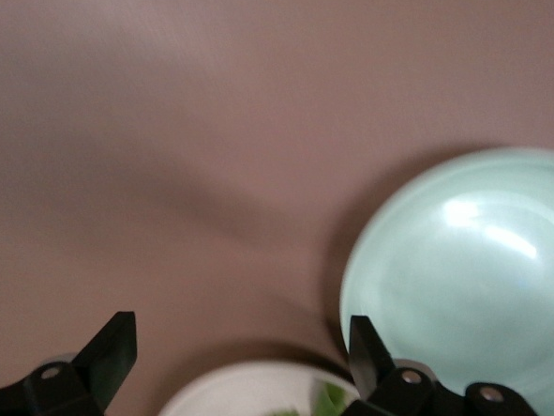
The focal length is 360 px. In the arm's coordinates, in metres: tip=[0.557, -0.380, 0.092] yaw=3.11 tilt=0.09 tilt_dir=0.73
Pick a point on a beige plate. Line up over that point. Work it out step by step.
Beige plate: pixel (246, 392)
Where the gripper would land: (260, 262)
Gap right in the image ≈ -0.013 m
Gap up in the image ≈ -0.097 m
Image right, in the arm's axes = (cos(yaw), sin(yaw)) = (cos(3.11), sin(3.11)) = (-1.000, 0.032)
Image up, in the arm's axes = (-sin(yaw), cos(yaw)) = (-0.032, -1.000)
Move = gap right · image right + gap up · image up = -0.013 · (-1.000, 0.032) + (-0.097) · (-0.032, -1.000) = (0.016, 0.097) m
New position = tip + move = (0.557, -0.380) + (0.016, 0.097) = (0.573, -0.283) m
Distance to move = √(0.016² + 0.097²) = 0.098 m
Lined up already (within 0.02 m)? 0.098 ≥ 0.02, so no
